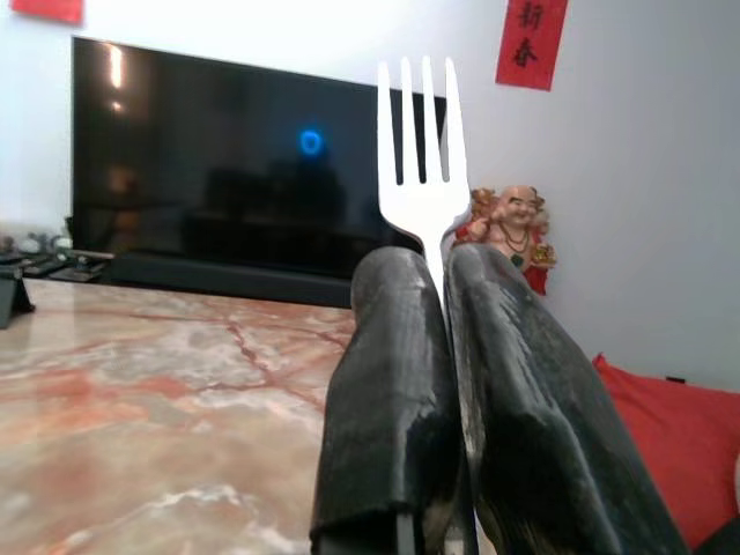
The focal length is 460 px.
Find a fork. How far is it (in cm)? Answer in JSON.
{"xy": [424, 211], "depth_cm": 11.4}
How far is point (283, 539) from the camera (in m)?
0.313
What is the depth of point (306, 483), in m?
0.371
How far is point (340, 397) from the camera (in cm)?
6.4
